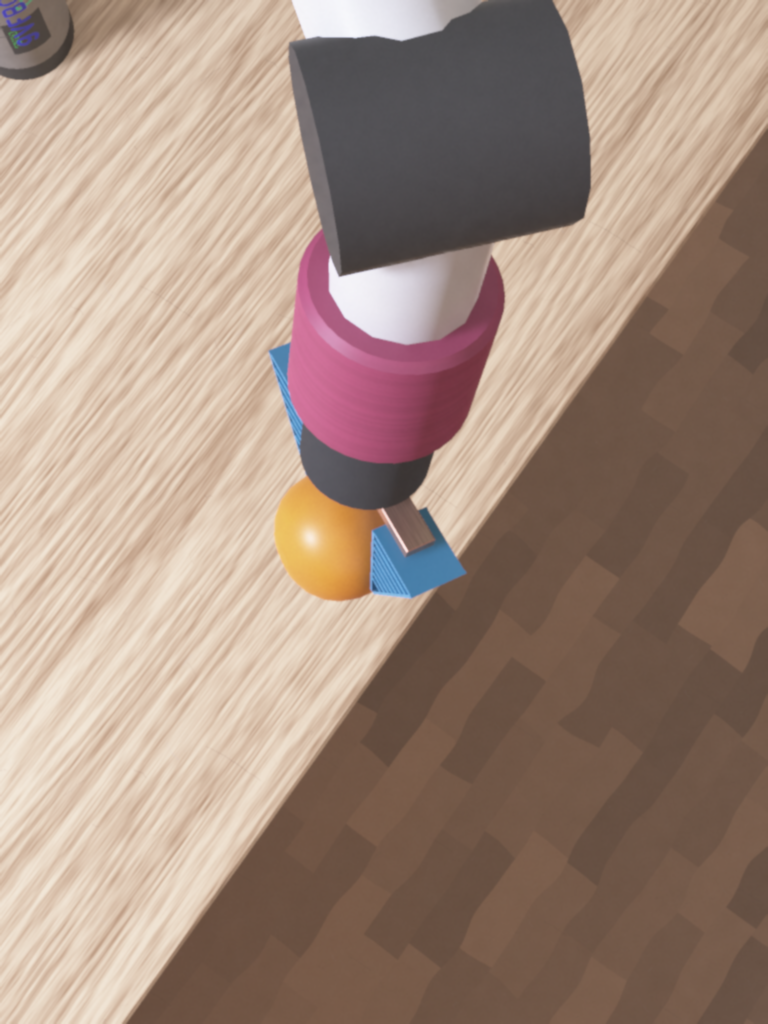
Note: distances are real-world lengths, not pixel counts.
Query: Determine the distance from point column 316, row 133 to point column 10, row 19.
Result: 452 mm
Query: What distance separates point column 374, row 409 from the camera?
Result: 449 mm
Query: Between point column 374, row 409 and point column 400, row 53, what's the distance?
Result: 133 mm
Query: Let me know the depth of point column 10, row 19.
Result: 718 mm
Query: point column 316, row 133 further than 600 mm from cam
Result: no
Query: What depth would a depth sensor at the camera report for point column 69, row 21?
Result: 778 mm
